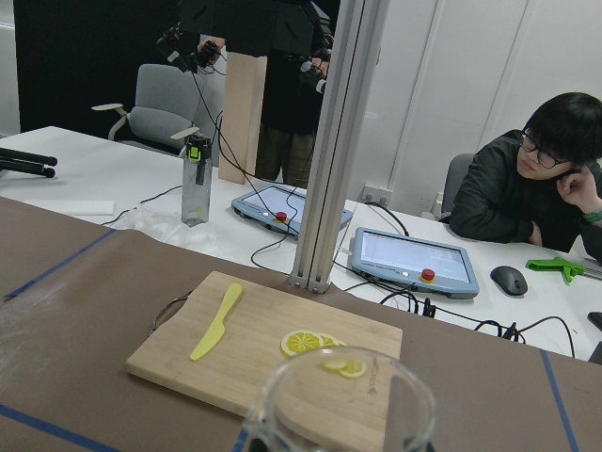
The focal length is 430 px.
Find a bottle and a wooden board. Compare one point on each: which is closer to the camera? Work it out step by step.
Bottle: at (198, 159), depth ~ 101.4 cm
Wooden board: at (227, 379), depth ~ 54.2 cm
Depths: 54.2 < 101.4
Closer: wooden board
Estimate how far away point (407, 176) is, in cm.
261.3
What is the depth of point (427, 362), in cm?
64.8
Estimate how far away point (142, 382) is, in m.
0.537
